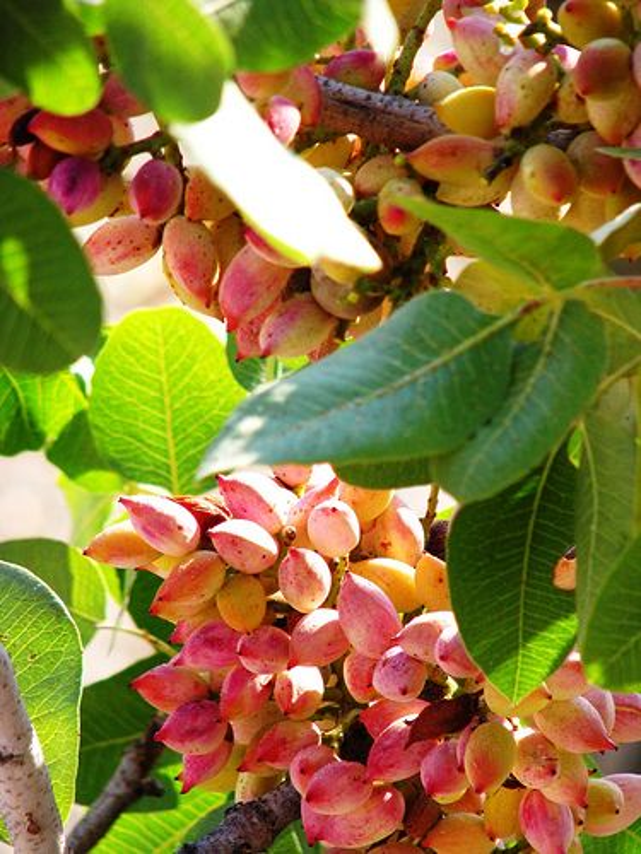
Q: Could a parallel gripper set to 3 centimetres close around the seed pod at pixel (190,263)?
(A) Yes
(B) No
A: (A)
